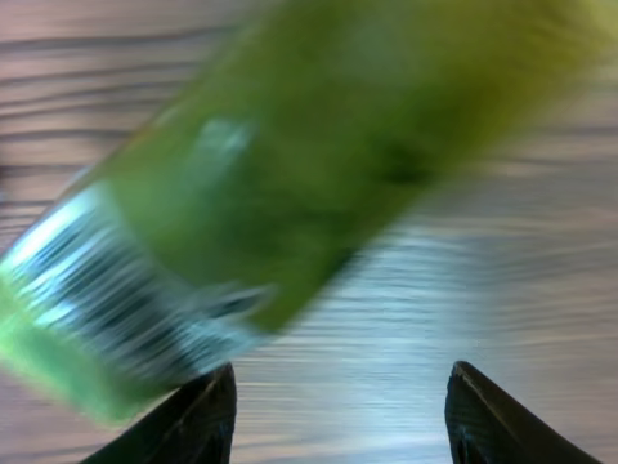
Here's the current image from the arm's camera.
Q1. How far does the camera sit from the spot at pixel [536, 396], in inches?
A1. ~5.6 in.

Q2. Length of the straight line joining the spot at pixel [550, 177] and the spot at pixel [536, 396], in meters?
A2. ~0.086 m.

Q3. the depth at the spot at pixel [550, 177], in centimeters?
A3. ~10.1 cm.

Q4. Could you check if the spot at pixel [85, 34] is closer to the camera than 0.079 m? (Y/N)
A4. N.

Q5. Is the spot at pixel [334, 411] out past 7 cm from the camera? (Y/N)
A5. Y.

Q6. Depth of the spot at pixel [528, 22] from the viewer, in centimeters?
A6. ~8.5 cm.

